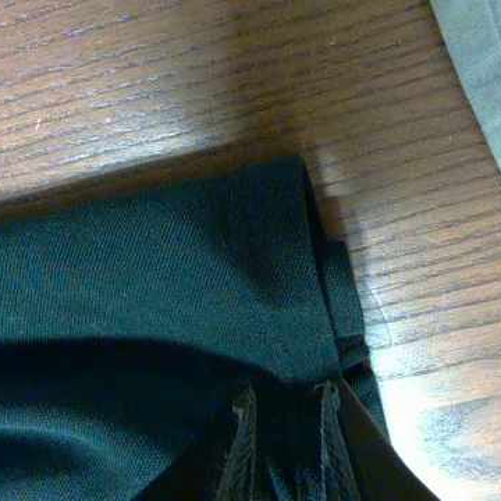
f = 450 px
the dark garment at pixel (x=106, y=347) forward offset from the gripper tips along the gripper's pointing direction = 4.0cm.
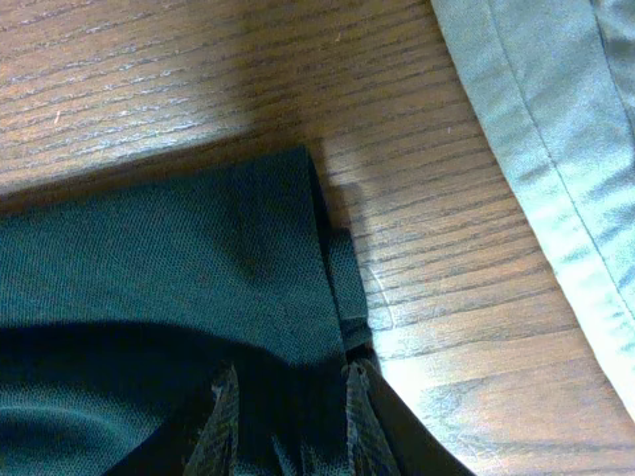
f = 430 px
the cloth at pixel (x=576, y=68) forward offset from the gripper tips along the gripper's pointing direction = 4.6cm.
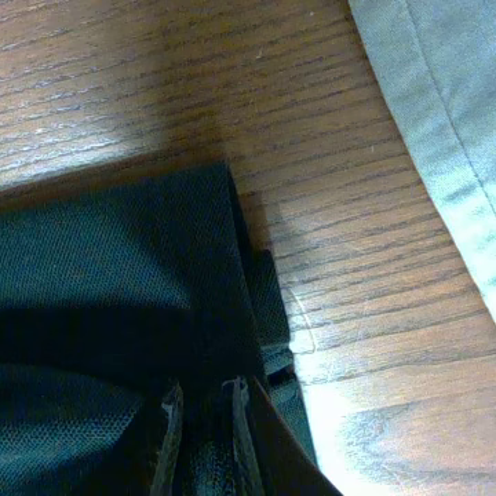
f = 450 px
the dark garment at pixel (x=36, y=352) forward offset from the gripper tips along the gripper's pointing direction = 4.1cm.
